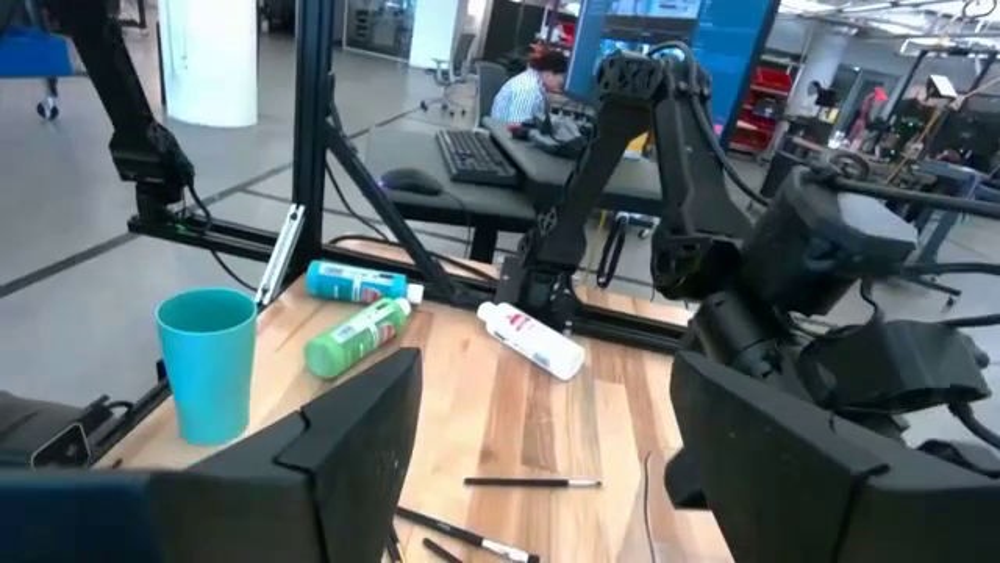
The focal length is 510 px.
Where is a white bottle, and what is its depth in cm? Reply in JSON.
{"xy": [516, 329], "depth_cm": 68.8}
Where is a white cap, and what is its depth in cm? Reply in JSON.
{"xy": [414, 290], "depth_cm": 74.0}
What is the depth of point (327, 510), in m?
0.06
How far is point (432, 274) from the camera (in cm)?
76.7
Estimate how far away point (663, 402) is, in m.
0.67
